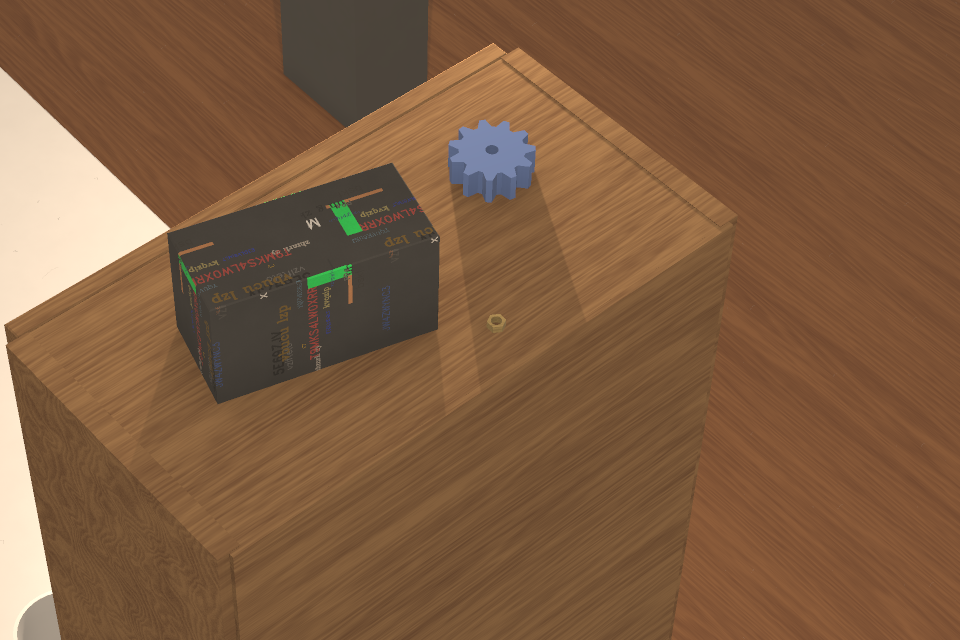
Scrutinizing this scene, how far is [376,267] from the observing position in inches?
49.81

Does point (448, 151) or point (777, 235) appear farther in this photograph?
point (777, 235)

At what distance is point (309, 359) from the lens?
50.98 inches

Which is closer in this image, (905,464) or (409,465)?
(409,465)

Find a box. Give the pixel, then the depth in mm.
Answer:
(305, 281), 1247 mm

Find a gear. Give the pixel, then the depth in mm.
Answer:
(491, 160), 1394 mm

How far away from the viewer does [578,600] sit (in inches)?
61.46

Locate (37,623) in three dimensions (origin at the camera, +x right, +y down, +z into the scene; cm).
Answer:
(-34.0, 23.4, 180.1)

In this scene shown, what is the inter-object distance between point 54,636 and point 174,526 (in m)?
0.62

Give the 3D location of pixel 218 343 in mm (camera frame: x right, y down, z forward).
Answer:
(-140, 13, 1251)

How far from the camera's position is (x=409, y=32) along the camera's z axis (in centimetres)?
350.7

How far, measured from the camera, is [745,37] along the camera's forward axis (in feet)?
12.33

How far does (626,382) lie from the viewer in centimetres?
141.6

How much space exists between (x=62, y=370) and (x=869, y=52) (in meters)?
2.63

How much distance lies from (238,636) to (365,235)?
0.23 metres

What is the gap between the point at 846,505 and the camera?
3.13m

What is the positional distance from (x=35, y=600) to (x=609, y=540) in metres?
0.49

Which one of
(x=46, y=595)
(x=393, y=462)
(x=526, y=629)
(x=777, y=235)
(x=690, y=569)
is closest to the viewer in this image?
(x=393, y=462)

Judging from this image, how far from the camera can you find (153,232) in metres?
2.18
